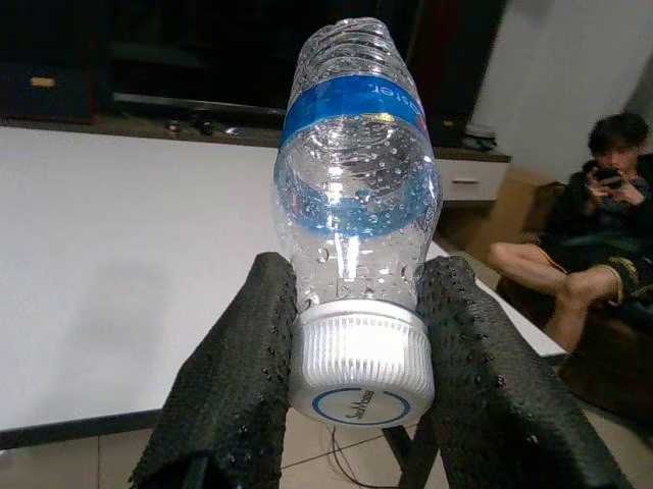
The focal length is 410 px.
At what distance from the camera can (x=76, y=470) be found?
2.870 ft

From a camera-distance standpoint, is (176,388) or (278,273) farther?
(278,273)

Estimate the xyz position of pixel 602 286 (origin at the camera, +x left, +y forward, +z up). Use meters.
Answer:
(-0.686, 1.022, -0.119)

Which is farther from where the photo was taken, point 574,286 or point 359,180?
point 574,286

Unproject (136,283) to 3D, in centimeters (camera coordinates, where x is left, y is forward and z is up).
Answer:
(16.8, 35.8, -3.9)

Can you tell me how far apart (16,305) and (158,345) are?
0.380ft

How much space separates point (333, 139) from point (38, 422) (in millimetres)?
239

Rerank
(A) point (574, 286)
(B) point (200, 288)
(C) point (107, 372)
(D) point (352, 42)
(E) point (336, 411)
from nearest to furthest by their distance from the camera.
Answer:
(E) point (336, 411), (D) point (352, 42), (C) point (107, 372), (B) point (200, 288), (A) point (574, 286)

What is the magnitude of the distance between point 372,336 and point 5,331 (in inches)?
12.32

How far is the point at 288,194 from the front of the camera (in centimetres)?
11.3

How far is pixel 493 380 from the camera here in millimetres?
62

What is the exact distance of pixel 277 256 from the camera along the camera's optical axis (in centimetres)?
10.0

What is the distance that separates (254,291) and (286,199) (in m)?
0.040

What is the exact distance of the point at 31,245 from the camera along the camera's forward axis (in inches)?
14.98

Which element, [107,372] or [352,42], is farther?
[107,372]

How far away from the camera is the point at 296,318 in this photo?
0.087 metres

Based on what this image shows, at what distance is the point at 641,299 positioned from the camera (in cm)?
104.9

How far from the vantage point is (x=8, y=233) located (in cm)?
39.2

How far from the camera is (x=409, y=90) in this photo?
0.437 feet

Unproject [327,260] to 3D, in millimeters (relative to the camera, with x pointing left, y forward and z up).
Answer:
(0, 98, -5)

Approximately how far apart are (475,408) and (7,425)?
0.867ft

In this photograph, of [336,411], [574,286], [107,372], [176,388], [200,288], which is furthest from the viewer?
[574,286]

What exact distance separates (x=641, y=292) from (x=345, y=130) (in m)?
1.236
